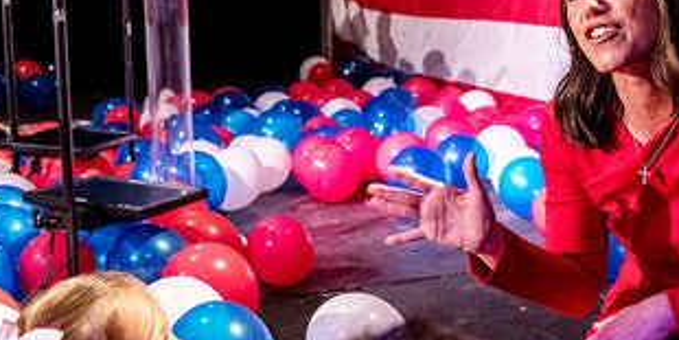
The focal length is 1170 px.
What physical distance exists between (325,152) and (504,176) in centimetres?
75

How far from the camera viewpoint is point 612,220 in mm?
2010

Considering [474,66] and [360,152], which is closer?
[360,152]

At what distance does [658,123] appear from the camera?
1.92 m

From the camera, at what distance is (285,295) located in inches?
138

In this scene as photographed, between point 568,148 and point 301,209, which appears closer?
point 568,148

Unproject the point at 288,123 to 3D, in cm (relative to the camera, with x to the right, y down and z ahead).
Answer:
(-23, -20, 515)

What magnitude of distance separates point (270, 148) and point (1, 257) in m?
1.66

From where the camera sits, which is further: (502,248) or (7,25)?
(7,25)

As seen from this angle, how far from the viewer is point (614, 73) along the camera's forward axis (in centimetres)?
192

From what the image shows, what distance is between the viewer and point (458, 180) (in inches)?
176

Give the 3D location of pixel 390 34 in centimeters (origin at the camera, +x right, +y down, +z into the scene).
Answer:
(31, -81, 703)

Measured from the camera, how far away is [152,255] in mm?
3178

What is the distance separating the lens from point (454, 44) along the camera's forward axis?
20.5 feet

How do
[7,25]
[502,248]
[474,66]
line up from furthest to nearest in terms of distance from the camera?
[474,66]
[7,25]
[502,248]

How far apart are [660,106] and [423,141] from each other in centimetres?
298

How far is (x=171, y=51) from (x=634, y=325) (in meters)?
1.98

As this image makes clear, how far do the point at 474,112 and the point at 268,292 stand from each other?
7.09ft

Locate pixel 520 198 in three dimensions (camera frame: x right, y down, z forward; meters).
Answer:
(0.64, 0.10, 4.18)

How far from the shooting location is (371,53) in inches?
293

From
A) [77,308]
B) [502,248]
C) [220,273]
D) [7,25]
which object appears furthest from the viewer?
[7,25]

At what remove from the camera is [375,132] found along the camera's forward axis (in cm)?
533

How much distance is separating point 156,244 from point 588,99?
5.12 feet
